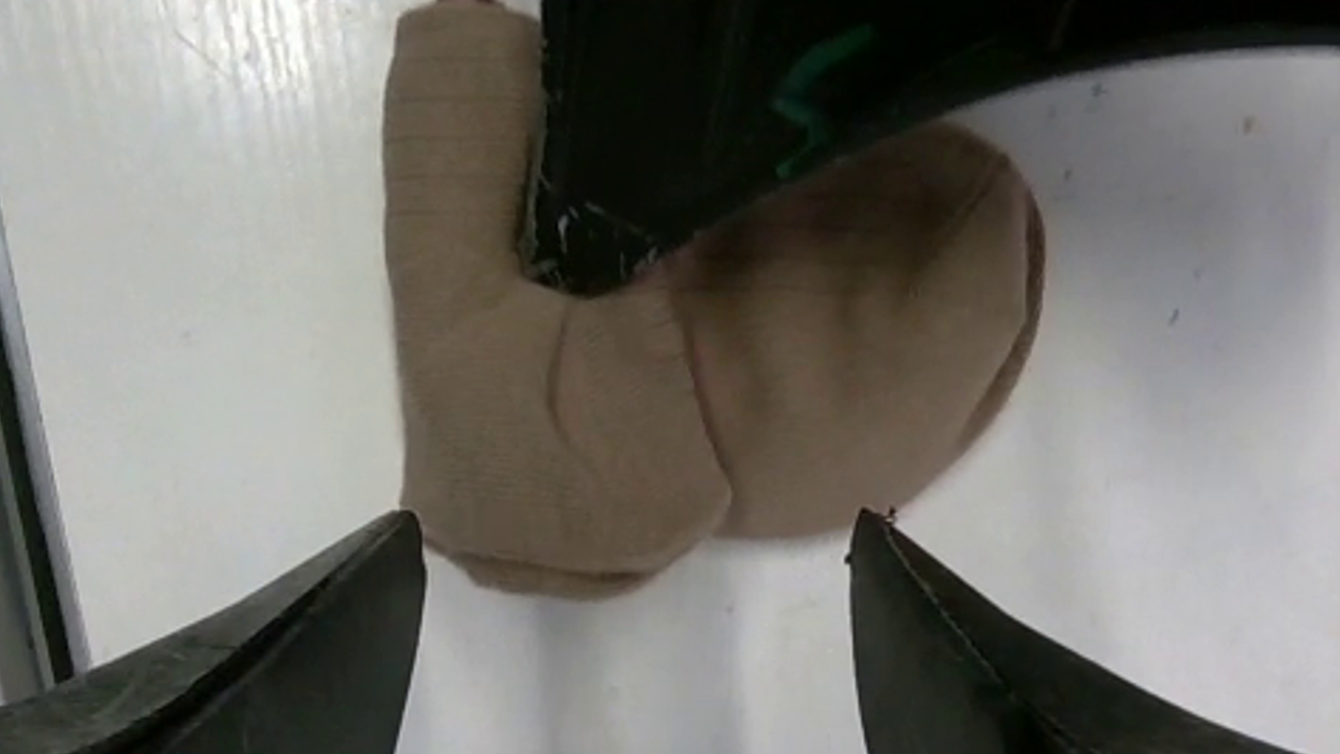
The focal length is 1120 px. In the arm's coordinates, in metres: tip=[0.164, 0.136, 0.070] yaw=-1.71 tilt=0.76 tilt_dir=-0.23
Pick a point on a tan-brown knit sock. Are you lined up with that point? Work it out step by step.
Tan-brown knit sock: at (565, 474)
Spot straight below the gripper: (626, 509)
Error right in the image ~ -0.009 m
Error up in the image ~ 0.005 m
Image right, in the arm's axes = (cos(yaw), sin(yaw)) = (cos(-1.71), sin(-1.71)) = (-0.139, -0.990)
Image up, in the arm's axes = (-sin(yaw), cos(yaw)) = (0.990, -0.139)
Move = error right * image right + error up * image up = -0.009 * (-0.139, -0.990) + 0.005 * (0.990, -0.139) = (0.006, 0.008) m
Goal = tip + move = (0.164, 0.136) + (0.006, 0.008) = (0.170, 0.144) m
Length of the move = sqrt(0.006**2 + 0.008**2) = 0.010 m
Lined up (within 0.02 m)? 0.010 < 0.02, so yes
